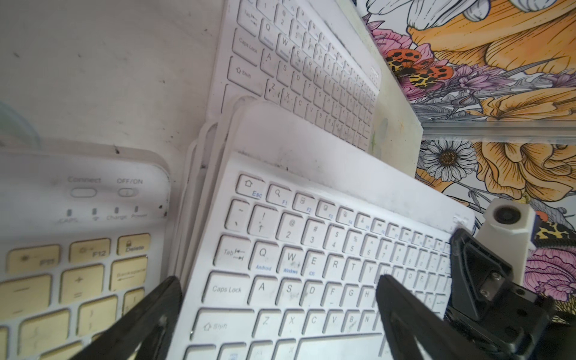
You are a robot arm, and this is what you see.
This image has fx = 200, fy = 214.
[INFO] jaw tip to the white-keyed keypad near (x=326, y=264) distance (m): 0.045
